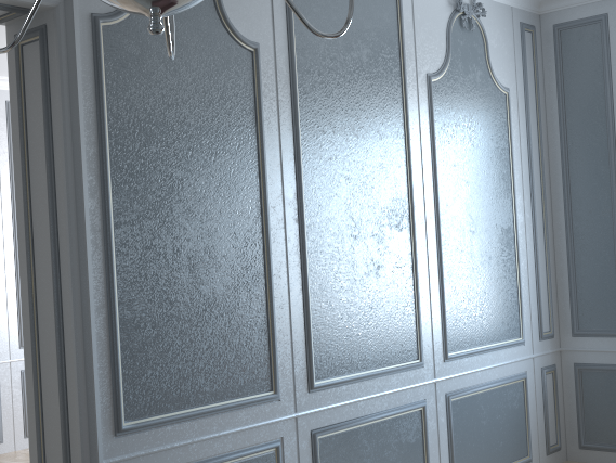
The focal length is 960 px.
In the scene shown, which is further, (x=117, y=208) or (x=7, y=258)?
(x=7, y=258)

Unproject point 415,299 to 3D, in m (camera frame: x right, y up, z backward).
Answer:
(0.52, -0.33, -4.62)

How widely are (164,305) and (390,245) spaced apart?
4.60 ft

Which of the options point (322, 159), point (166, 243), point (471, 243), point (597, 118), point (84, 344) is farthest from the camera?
point (597, 118)

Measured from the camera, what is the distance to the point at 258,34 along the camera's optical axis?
12.8 feet

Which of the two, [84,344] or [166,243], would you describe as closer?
[84,344]

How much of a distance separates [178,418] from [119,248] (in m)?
0.65

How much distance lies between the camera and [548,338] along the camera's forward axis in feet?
18.4

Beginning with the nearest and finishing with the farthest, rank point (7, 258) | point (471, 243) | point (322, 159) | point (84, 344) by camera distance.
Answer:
point (84, 344) → point (322, 159) → point (471, 243) → point (7, 258)

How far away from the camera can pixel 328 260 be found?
415 centimetres

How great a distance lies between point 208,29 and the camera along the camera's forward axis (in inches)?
145

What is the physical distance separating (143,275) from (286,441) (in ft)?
3.25

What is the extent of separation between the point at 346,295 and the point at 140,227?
1182 mm

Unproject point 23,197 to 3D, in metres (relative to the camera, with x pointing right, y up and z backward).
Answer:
(-0.99, 0.12, -3.33)

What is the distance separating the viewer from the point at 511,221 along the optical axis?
17.6 ft

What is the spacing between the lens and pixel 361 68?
14.5ft

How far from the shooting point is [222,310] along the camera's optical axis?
3.66 metres

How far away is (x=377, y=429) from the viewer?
4.34 m

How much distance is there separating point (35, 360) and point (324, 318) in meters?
1.29

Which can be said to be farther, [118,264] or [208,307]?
[208,307]

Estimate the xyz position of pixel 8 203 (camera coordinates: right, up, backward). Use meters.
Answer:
(-2.22, 0.21, -7.09)

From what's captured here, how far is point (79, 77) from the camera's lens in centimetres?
322

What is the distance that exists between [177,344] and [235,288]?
14.2 inches
